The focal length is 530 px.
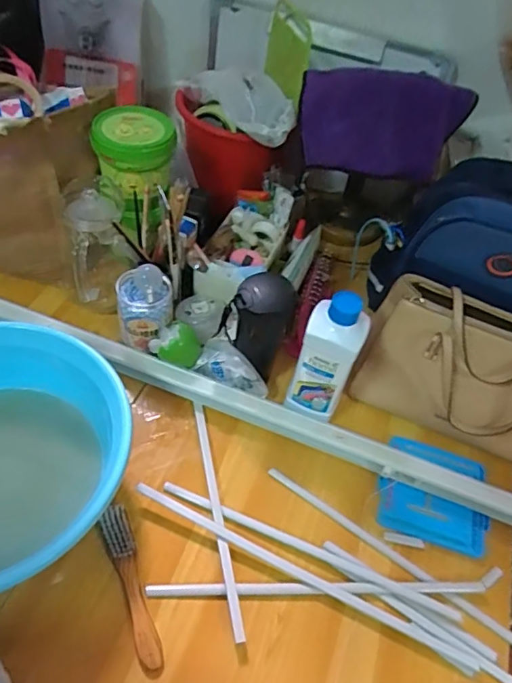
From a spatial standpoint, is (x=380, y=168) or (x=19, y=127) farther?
(x=380, y=168)

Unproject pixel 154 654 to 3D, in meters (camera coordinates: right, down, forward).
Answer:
(-0.114, 0.354, 0.602)

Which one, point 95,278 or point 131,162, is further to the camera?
point 95,278

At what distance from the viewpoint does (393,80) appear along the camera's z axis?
850 millimetres

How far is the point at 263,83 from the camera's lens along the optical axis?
0.983 metres

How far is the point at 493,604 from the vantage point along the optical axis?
67.8 cm

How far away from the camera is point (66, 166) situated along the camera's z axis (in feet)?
2.817

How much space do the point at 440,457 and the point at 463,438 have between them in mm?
44

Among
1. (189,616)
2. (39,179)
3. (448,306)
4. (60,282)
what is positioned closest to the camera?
(189,616)

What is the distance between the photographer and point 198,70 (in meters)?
1.058

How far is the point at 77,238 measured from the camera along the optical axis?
771 mm

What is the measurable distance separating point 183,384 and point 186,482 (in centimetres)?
14.5

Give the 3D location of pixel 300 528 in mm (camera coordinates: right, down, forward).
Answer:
(60, 253, 722)

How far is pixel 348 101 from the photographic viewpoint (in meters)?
0.844

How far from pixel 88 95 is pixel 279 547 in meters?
0.746

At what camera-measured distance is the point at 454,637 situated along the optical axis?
650mm

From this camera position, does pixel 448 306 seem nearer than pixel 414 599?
No

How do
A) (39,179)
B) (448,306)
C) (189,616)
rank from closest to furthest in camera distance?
(189,616), (448,306), (39,179)

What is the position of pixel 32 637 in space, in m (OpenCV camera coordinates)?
(-0.258, 0.343, 0.617)

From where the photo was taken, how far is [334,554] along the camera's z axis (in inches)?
27.52

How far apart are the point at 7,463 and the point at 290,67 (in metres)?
0.799

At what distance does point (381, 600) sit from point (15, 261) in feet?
2.497

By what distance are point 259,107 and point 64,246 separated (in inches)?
16.46
